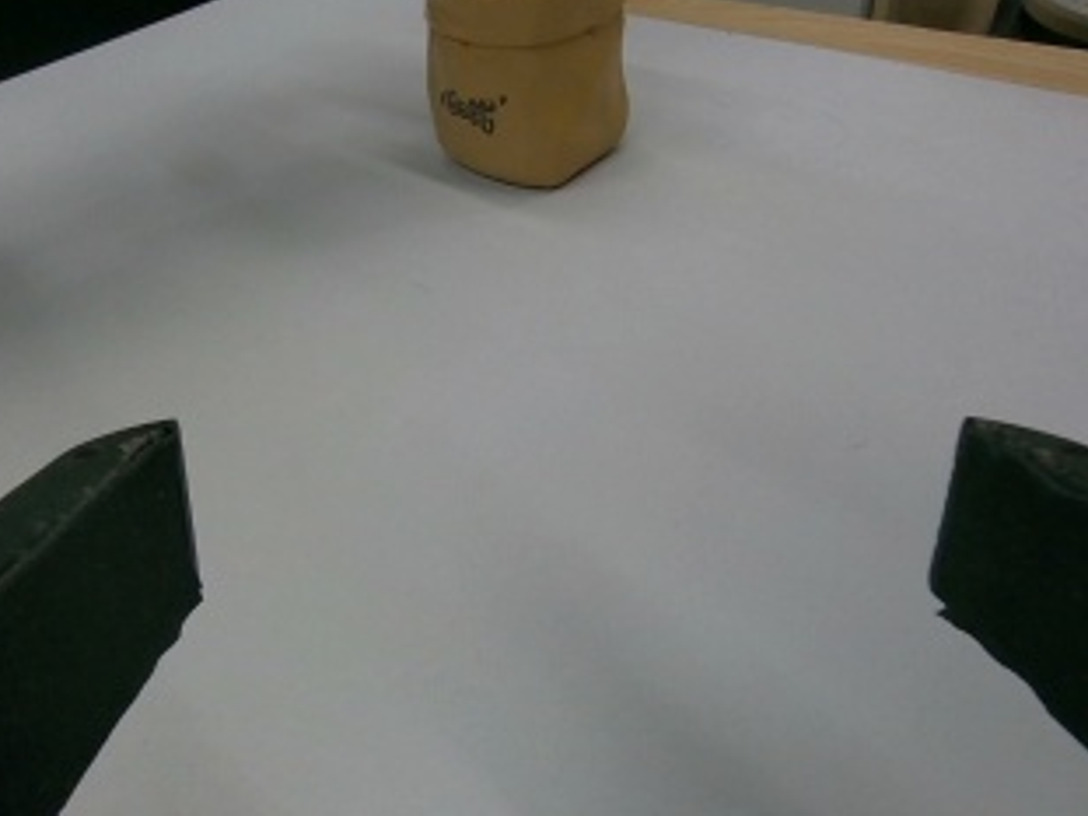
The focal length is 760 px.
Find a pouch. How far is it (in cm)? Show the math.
Pixel: (530, 78)
Edge pixels: (428, 82), (624, 82)
Apparent size = 624 - 428 = 196 px
Actual size: about 7.8 cm
Depth = focal length * actual size / apparent size = 760 * 7.8 / 196 = 30.2 cm
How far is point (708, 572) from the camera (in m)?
0.174
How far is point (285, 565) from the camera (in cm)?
19.3
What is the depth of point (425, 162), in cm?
34.5
